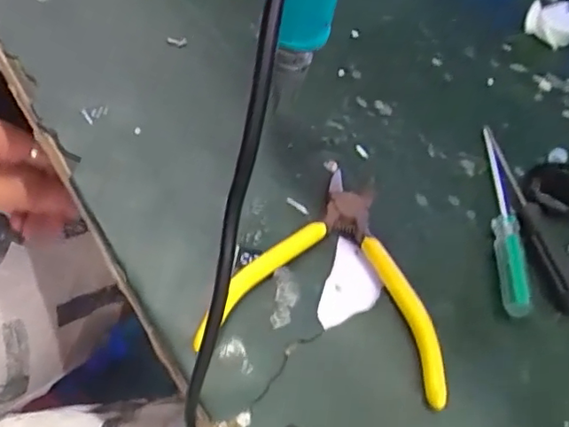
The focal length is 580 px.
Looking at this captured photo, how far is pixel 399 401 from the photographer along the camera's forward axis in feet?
0.793

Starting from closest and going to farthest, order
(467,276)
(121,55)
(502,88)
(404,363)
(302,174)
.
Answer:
(404,363), (467,276), (302,174), (502,88), (121,55)

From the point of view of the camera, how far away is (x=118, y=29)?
48.3cm

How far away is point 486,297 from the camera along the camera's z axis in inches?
10.92

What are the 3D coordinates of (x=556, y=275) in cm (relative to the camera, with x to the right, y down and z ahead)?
(13.0, 3.0, 27.9)

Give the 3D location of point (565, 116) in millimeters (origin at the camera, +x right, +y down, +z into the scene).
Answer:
(173, -60, 357)

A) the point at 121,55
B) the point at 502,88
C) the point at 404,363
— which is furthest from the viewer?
the point at 121,55

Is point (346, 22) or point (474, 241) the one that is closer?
point (474, 241)

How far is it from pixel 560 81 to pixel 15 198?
377 millimetres

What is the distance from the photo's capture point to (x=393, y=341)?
10.19 inches

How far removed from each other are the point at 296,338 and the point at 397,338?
4.5 centimetres

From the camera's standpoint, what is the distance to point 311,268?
277 millimetres

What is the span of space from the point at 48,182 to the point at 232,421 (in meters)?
0.275

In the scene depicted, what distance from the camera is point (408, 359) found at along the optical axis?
0.253 meters

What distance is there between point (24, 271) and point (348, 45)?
313mm

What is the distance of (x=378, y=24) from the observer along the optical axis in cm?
40.6

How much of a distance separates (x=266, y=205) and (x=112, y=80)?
301mm

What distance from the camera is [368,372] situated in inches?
9.81

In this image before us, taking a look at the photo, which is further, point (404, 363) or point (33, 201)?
point (33, 201)

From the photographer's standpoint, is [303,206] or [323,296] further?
[303,206]

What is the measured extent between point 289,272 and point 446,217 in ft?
0.308

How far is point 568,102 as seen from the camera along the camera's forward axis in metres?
0.365

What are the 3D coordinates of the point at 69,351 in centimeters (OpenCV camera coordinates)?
(-18.6, 11.9, 50.5)
